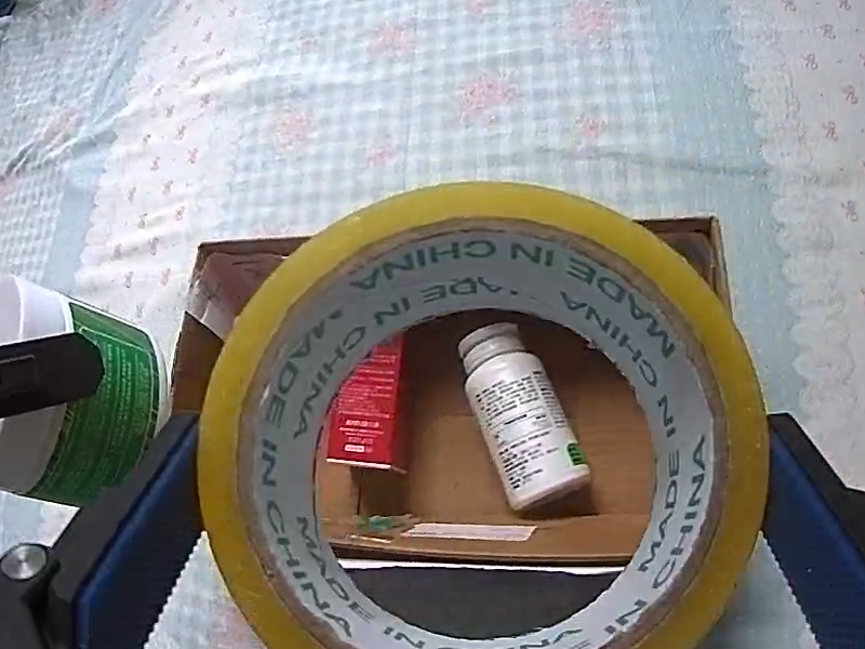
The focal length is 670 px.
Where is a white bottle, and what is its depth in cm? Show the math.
Position in the image: (521, 419)
Opposite edges: (480, 430), (558, 398)
Span in pixels = √((558 - 480)² + (430 - 398)²) = 84 px
True span ≈ 4.8 cm
Distance = focal length · true span / span in pixels = 670 · 4.8 / 84 = 38.3 cm
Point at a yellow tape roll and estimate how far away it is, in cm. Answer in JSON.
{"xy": [283, 559], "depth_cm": 9.4}
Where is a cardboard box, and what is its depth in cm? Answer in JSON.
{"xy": [716, 256], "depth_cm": 31.5}
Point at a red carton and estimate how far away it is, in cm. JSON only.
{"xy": [370, 397], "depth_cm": 39.3}
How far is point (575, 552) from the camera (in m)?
0.280
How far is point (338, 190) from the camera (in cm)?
51.2
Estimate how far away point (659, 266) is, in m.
0.107
